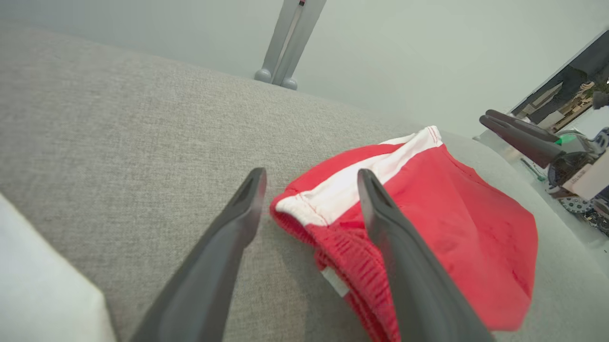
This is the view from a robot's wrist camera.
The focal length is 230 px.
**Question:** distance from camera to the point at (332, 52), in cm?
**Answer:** The camera is separated from the point at (332, 52) by 56.2 cm.

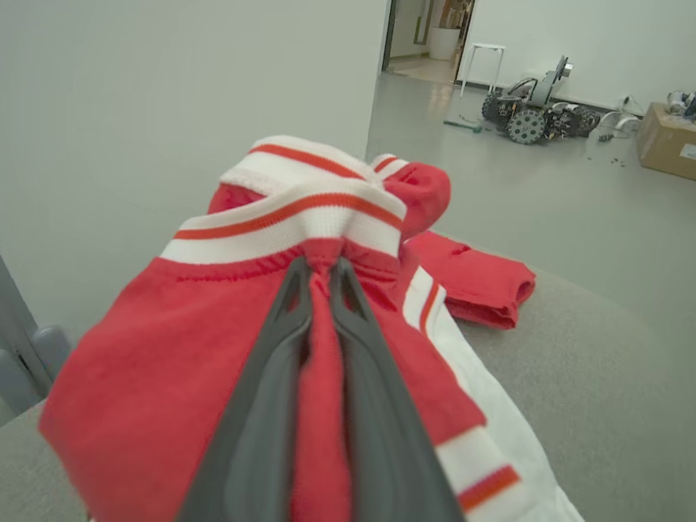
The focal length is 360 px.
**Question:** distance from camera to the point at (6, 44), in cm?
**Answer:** The camera is separated from the point at (6, 44) by 32.8 cm.

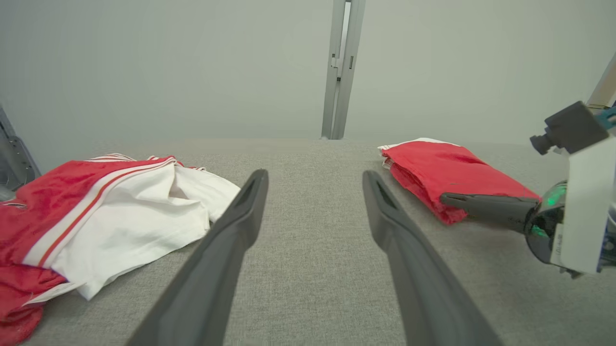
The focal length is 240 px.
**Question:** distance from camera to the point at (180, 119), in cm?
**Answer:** The camera is separated from the point at (180, 119) by 72.6 cm.

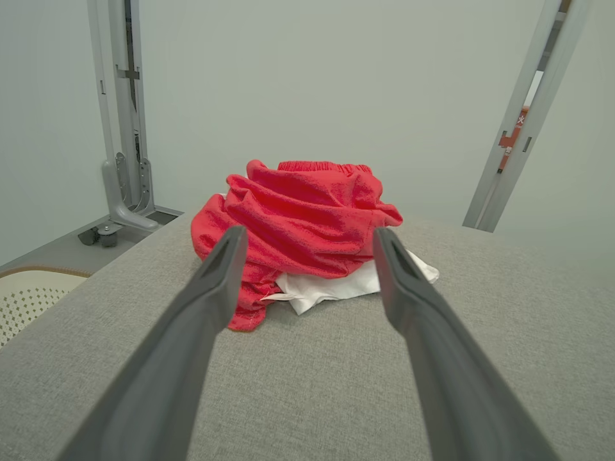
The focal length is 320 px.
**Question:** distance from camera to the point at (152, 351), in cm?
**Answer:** The camera is separated from the point at (152, 351) by 6.2 cm.

